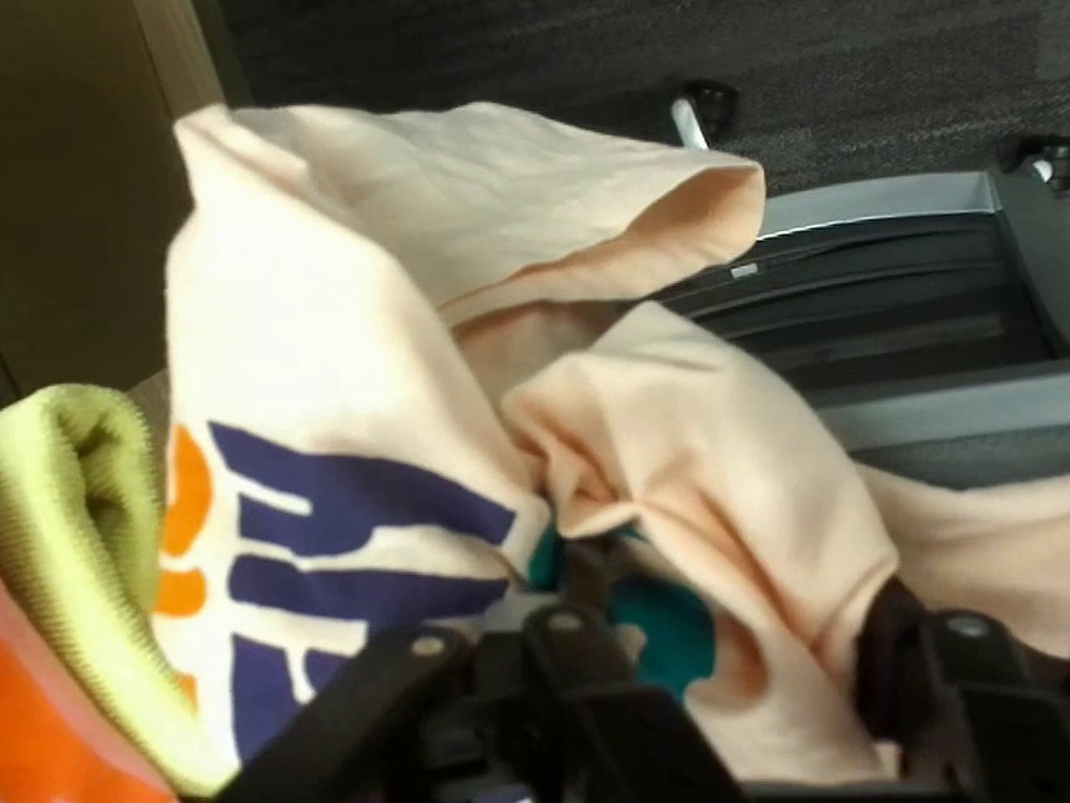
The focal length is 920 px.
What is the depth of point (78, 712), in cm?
20.3
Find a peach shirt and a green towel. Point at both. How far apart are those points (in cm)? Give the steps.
Peach shirt: pixel (713, 413), depth: about 14.4 cm
Green towel: pixel (65, 525), depth: about 19.6 cm
Gap across the image: about 13.0 cm
Depth gap = 19.6 - 14.4 = 5.2 cm
Total distance = sqrt(gap across the image^2 + depth gap^2) = sqrt(13.0^2 + 5.2^2) = 14.0 cm
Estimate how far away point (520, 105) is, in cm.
120.6
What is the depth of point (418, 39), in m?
1.203
